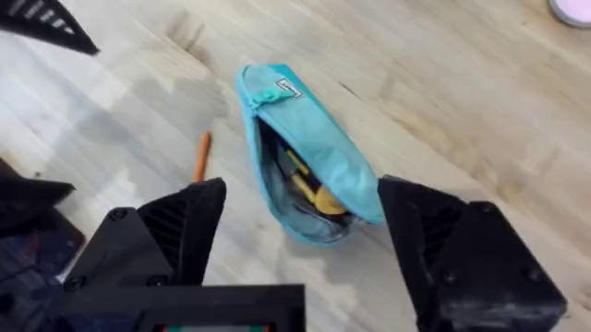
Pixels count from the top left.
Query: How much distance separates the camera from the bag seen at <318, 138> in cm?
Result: Approximately 35.5 cm.
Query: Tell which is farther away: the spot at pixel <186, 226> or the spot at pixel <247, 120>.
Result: The spot at pixel <247, 120>.
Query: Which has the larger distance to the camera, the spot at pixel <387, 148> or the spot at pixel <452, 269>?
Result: The spot at pixel <387, 148>.
